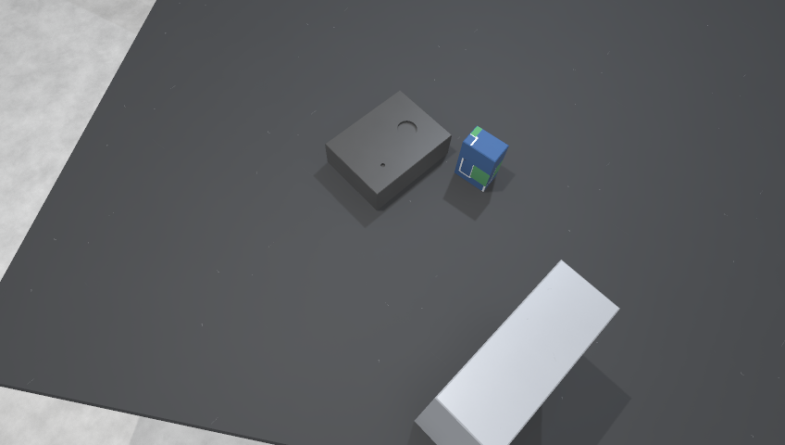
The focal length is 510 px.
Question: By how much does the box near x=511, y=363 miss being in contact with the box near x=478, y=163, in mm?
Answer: 131 mm

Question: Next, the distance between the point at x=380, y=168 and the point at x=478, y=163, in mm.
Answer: 91 mm

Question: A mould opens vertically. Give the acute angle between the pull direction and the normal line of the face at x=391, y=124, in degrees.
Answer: 0 degrees

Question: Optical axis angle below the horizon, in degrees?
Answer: 64 degrees

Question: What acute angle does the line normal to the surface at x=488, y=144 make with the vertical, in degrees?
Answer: 0 degrees

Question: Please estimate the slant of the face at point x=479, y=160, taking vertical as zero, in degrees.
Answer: 0 degrees

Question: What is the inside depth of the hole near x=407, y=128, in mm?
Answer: 3 mm

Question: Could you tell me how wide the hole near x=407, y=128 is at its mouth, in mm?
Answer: 20 mm

